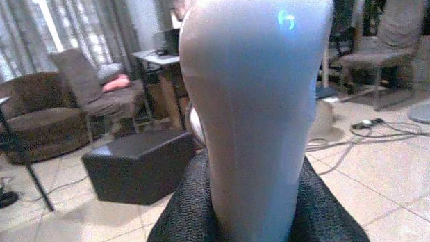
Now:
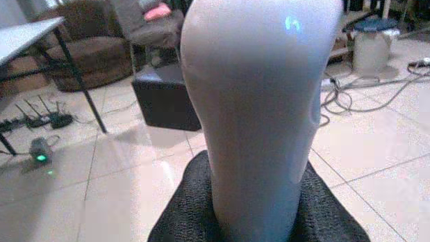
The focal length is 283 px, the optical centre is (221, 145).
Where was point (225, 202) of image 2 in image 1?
on the gripper
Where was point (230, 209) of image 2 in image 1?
on the gripper
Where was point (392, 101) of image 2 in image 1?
[340, 164]
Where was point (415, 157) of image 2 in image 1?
[364, 222]
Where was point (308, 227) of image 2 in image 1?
on the gripper
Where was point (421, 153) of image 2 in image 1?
[369, 217]
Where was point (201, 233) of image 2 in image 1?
on the gripper
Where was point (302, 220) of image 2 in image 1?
on the gripper
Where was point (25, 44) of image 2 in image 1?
out of view
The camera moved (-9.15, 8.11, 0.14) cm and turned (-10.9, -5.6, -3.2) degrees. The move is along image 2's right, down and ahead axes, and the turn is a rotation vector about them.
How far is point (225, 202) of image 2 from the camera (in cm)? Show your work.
In image 1: it moves with the camera, so can't triangulate
Depth ≈ 5.8 cm
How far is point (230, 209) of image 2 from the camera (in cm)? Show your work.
In image 1: it moves with the camera, so can't triangulate
Depth ≈ 5.8 cm
